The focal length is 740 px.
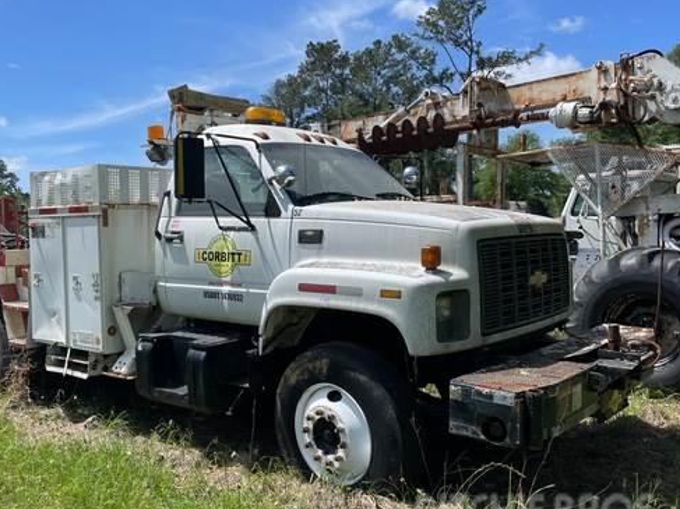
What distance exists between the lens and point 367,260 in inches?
184

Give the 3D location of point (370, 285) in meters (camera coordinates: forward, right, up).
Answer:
(4.39, 0.18, -0.18)

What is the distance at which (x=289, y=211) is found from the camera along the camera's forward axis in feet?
16.6

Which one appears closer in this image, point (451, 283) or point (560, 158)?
point (451, 283)

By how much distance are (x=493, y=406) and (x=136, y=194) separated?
3.78 m

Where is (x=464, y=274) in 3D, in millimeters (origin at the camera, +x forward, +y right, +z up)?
(4380, 726, -115)

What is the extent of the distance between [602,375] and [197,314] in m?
2.93

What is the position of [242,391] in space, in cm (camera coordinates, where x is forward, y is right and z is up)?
(529, -70, -98)

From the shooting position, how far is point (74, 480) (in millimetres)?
4579

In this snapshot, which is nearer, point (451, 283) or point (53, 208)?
point (451, 283)

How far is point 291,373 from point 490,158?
5542mm

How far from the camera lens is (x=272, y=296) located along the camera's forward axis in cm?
486

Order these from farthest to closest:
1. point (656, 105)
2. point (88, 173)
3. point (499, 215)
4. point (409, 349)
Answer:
point (656, 105) > point (88, 173) > point (499, 215) > point (409, 349)

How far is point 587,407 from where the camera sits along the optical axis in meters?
4.42

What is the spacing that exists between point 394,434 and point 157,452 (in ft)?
6.80

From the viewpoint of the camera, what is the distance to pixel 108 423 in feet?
20.6

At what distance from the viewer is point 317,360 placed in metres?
4.69

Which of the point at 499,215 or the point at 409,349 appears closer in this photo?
the point at 409,349

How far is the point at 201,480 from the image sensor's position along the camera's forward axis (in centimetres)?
485

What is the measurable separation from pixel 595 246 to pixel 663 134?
2906cm

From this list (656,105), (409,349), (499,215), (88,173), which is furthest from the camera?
(656,105)

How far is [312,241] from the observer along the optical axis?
194 inches

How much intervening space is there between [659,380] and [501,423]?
11.3ft
